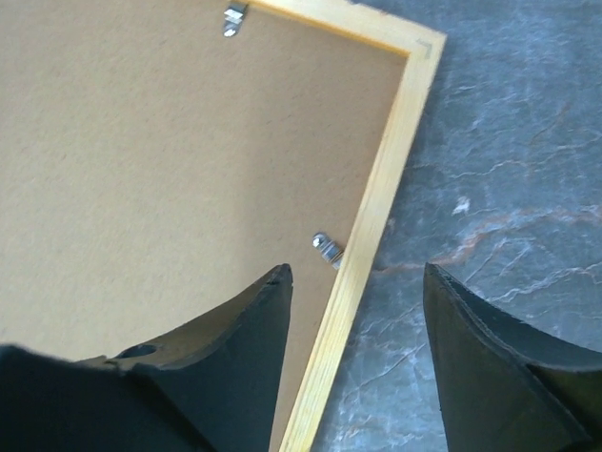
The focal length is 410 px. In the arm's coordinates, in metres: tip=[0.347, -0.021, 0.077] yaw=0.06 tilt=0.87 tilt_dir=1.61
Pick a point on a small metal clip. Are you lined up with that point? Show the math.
Small metal clip: pixel (324, 244)
Spot straight below the gripper: (355, 256)
Error right in the picture ≈ -0.017 m
Error up in the picture ≈ 0.006 m
Picture right, in the arm's axes = (cos(yaw), sin(yaw)) = (cos(0.06), sin(0.06)) = (0.998, 0.060)
Picture up, in the arm's axes = (-sin(yaw), cos(yaw)) = (-0.060, 0.998)
Move = error right × picture right + error up × picture up = -0.017 × (0.998, 0.060) + 0.006 × (-0.060, 0.998) = (-0.017, 0.005) m
Goal = tip + move = (0.347, -0.021) + (-0.017, 0.005) = (0.330, -0.016) m
Length of the move = √((-0.017)² + 0.005²) = 0.018 m
Lined up (within 0.02 m)? 0.018 < 0.02, so yes
